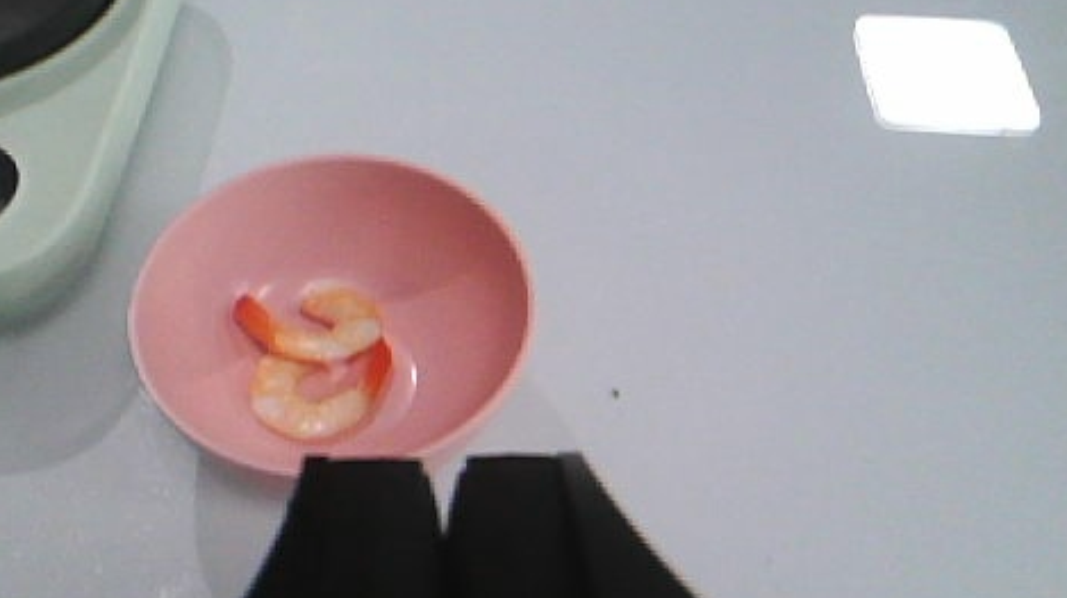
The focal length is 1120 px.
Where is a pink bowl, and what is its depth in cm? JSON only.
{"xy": [376, 223], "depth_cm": 42.2}
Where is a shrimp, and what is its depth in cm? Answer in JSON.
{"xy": [301, 417], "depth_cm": 39.6}
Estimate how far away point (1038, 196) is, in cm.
48.7
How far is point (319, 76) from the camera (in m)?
0.534
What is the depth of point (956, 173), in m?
0.496
